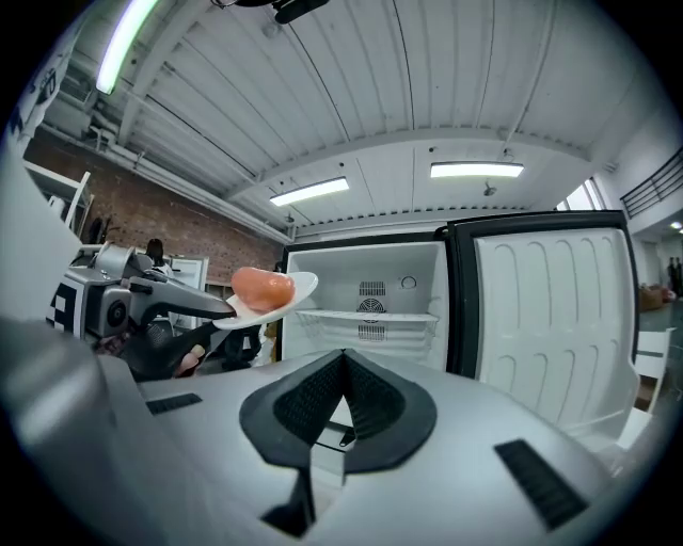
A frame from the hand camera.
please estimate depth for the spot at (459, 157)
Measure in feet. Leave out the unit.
4.9
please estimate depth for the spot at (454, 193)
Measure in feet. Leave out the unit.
7.4
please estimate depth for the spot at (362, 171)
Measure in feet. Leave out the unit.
6.6
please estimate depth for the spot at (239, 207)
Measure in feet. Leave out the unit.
9.1
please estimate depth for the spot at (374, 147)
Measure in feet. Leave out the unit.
4.7
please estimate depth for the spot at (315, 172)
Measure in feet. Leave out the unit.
6.7
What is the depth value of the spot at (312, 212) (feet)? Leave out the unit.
10.4
